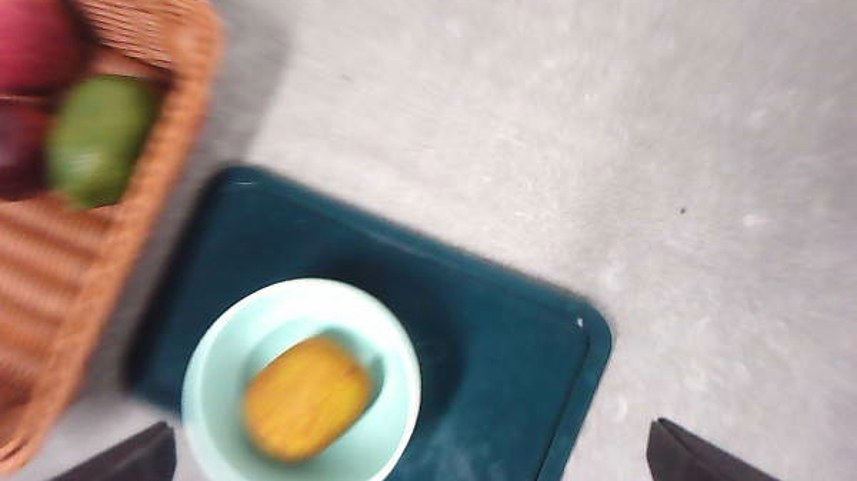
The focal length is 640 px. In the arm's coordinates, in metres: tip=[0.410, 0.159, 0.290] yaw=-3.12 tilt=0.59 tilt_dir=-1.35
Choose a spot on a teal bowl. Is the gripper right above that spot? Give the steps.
Teal bowl: pixel (216, 390)
Where the gripper would land: (468, 427)
Gap right in the image ≈ -0.134 m
Gap up in the image ≈ 0.018 m
Image right, in the arm's axes = (cos(yaw), sin(yaw)) = (cos(-3.12), sin(-3.12)) = (-1.000, -0.022)
Image up, in the arm's axes = (-sin(yaw), cos(yaw)) = (0.022, -1.000)
Move = gap right × image right + gap up × image up = -0.134 × (-1.000, -0.022) + 0.018 × (0.022, -1.000) = (0.134, -0.015) m
Goal = tip + move = (0.410, 0.159) + (0.134, -0.015) = (0.544, 0.144) m
Length of the move = √(0.134² + (-0.015)²) = 0.135 m
Lined up (within 0.02 m)? 0.135 ≥ 0.02, so no
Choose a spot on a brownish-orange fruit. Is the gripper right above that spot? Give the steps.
Brownish-orange fruit: pixel (307, 397)
Where the gripper would land: (468, 427)
Gap right in the image ≈ -0.084 m
Gap up in the image ≈ 0.015 m
Image right, in the arm's axes = (cos(yaw), sin(yaw)) = (cos(-3.12), sin(-3.12)) = (-1.000, -0.022)
Image up, in the arm's axes = (-sin(yaw), cos(yaw)) = (0.022, -1.000)
Move = gap right × image right + gap up × image up = -0.084 × (-1.000, -0.022) + 0.015 × (0.022, -1.000) = (0.084, -0.013) m
Goal = tip + move = (0.410, 0.159) + (0.084, -0.013) = (0.494, 0.146) m
Length of the move = √(0.084² + (-0.013)²) = 0.085 m
Lined up (within 0.02 m)? 0.085 ≥ 0.02, so no
